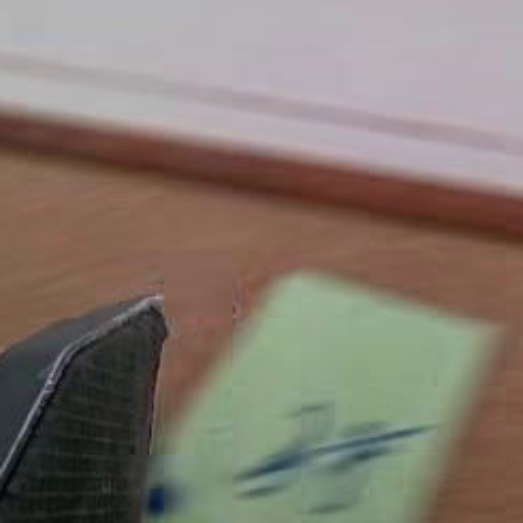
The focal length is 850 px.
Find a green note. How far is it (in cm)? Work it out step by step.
Pixel: (306, 455)
Edges: (200, 389), (437, 482)
Span in the image = sqrt((437 - 200)^2 + (482 - 389)^2) = 255 px
Real span ≈ 5.2 cm
Depth = focal length * real span / span in the image = 850 * 5.2 / 255 = 17.3 cm
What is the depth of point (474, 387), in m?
0.172
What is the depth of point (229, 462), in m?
0.159
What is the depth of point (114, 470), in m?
0.082
